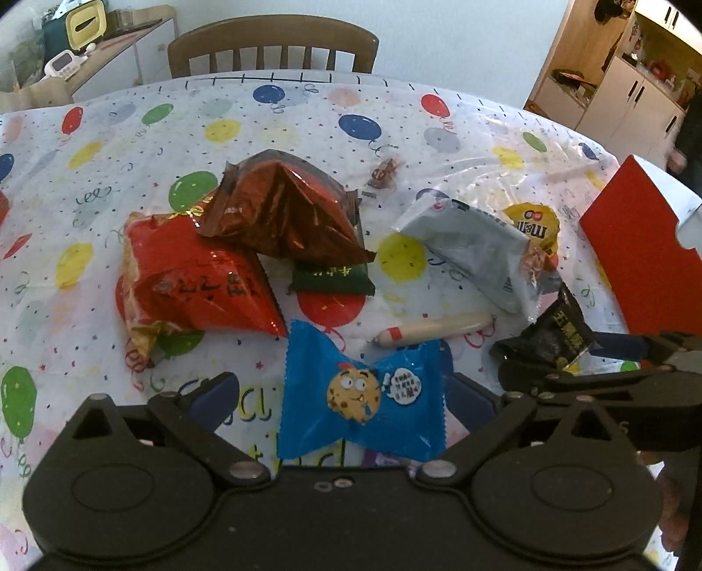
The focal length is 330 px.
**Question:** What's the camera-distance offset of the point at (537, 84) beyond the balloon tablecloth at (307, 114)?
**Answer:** Approximately 171.1 cm

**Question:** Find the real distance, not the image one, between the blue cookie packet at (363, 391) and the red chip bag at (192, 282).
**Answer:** Approximately 9.3 cm

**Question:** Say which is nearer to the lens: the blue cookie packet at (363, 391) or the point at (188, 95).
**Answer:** The blue cookie packet at (363, 391)

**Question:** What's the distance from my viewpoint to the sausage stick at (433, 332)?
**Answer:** Approximately 19.1 cm

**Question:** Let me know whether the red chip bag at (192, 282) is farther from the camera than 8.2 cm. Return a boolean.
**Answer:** True

